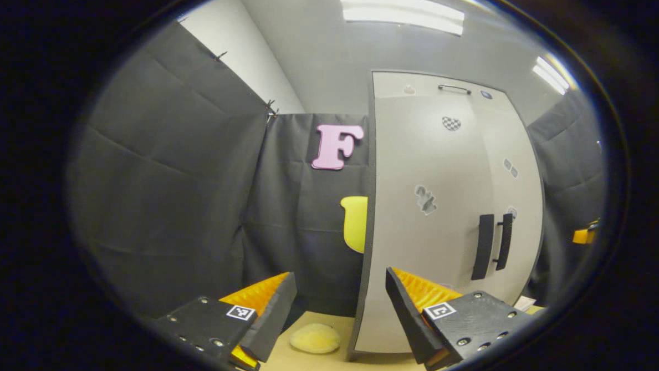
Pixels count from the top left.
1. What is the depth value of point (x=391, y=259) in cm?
Maybe 33.2 cm.
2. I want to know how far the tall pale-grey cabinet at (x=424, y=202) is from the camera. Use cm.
Approximately 34.4 cm.
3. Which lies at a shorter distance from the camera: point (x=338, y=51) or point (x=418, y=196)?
point (x=418, y=196)
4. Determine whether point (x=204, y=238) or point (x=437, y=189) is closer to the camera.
Going with point (x=437, y=189).
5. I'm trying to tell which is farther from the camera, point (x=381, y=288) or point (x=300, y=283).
That would be point (x=300, y=283).
